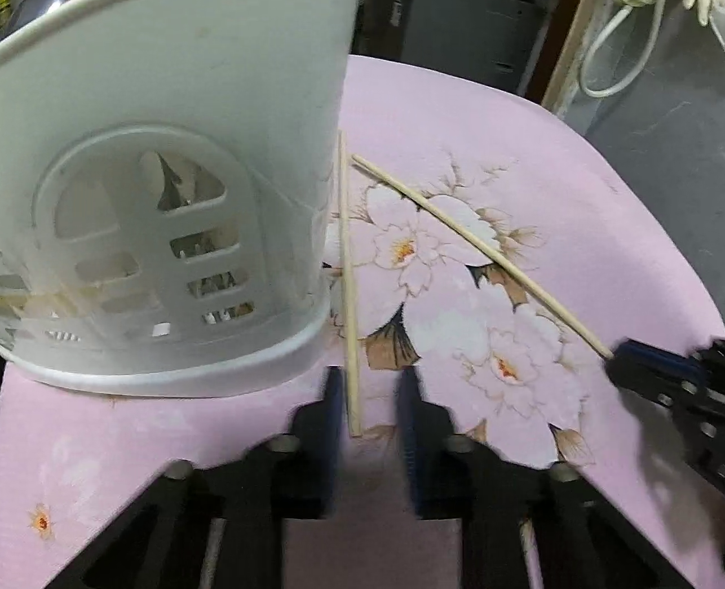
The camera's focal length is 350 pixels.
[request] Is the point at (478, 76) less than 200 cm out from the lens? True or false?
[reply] True.
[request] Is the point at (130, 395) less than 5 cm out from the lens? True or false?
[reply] False.
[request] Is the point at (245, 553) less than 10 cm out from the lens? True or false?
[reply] True.
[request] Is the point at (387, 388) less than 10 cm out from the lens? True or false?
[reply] False.
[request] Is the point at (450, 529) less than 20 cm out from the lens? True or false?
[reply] True.
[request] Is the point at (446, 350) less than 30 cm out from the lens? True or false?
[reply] True.
